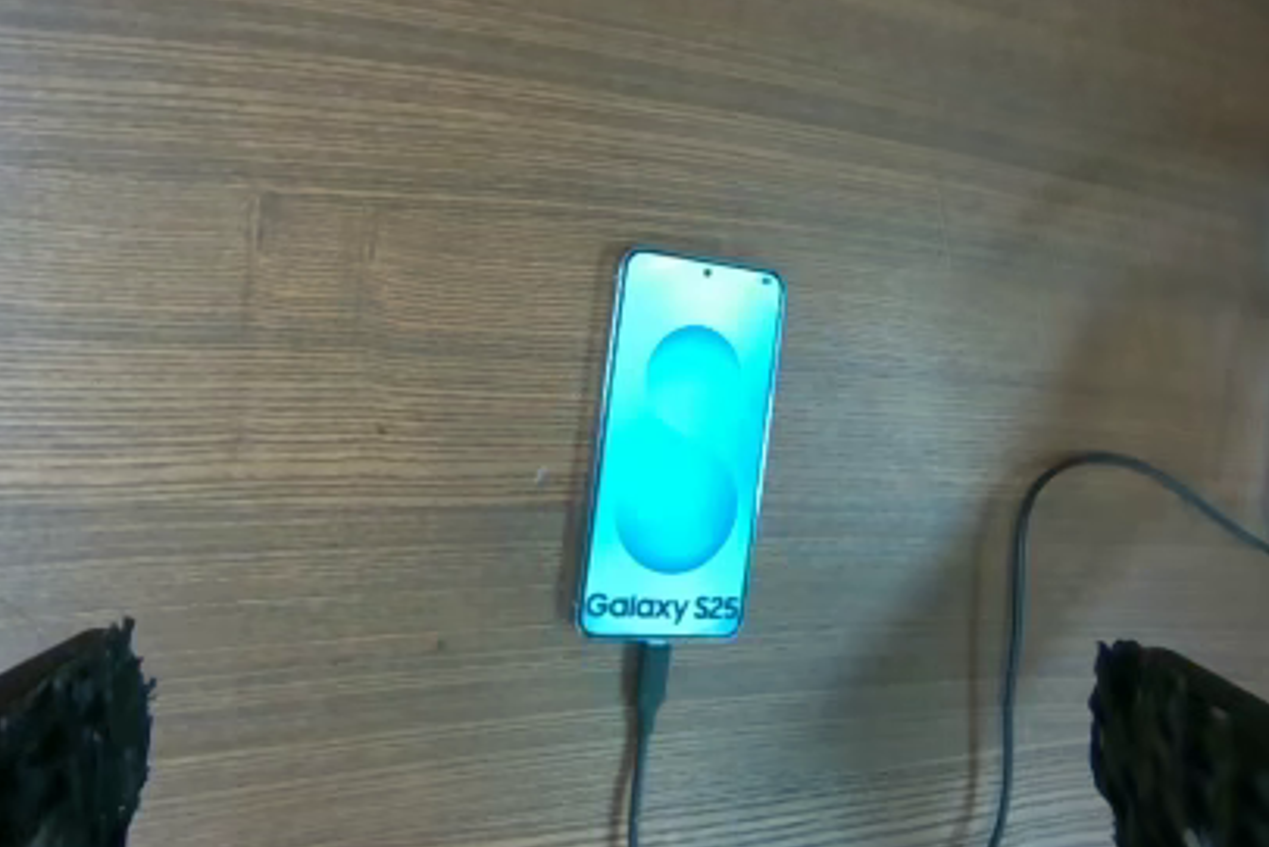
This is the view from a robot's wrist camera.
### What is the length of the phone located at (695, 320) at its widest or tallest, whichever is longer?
Around 0.145 metres long.

